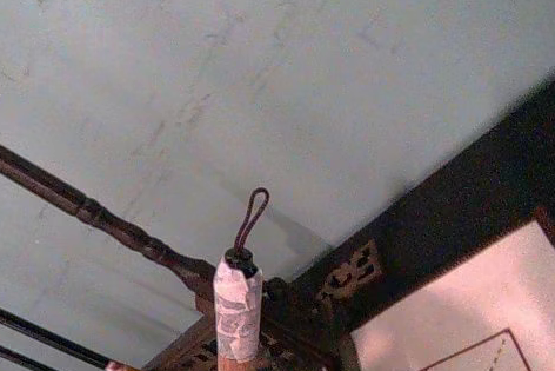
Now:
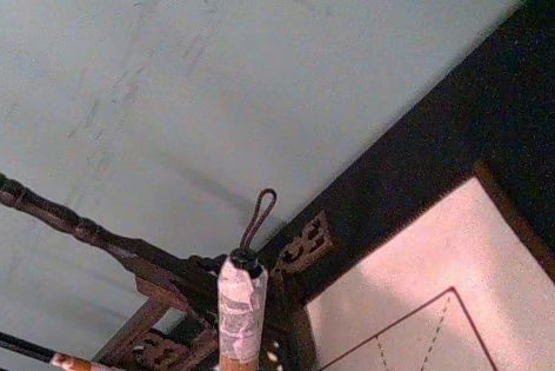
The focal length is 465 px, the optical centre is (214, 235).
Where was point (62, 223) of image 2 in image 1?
[133, 241]
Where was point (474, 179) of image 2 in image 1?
[535, 224]
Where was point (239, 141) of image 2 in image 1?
[295, 168]
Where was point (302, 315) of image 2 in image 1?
[349, 341]
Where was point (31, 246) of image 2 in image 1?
[85, 254]
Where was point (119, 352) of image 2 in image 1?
[170, 364]
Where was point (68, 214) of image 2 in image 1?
[140, 234]
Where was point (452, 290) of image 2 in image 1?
[507, 331]
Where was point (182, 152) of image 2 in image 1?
[239, 174]
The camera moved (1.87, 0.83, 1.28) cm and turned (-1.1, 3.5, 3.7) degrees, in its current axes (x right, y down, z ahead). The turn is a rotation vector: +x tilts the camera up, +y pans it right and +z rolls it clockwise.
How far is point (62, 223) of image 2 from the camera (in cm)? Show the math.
In image 1: (133, 241)
Lens distortion: small
Without the rotation = (133, 241) rotated by (1.1, -3.5, -3.7) degrees = (104, 238)
Disparity in x = 104 - 62 = 42 px
Pixels from centre = 104 - 214 = -110 px
Depth = (focal length * move right - pixels from centre * move ahead) / disparity = (465 * 1.87 - (-110) * 1.28) / 42 = (869.55 - (-140.8)) / 42 = 1010.35 / 42 = 24.1 cm
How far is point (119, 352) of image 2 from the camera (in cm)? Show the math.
In image 1: (170, 364)
Lens distortion: small
Without the rotation = (170, 364) rotated by (1.1, -3.5, -3.7) degrees = (150, 359)
Disparity in x = 150 - 119 = 31 px
Pixels from centre = 150 - 214 = -64 px
Depth = (focal length * move right - pixels from centre * move ahead) / disparity = (465 * 1.87 - (-64) * 1.28) / 31 = (869.55 - (-81.92)) / 31 = 951.47 / 31 = 30.7 cm
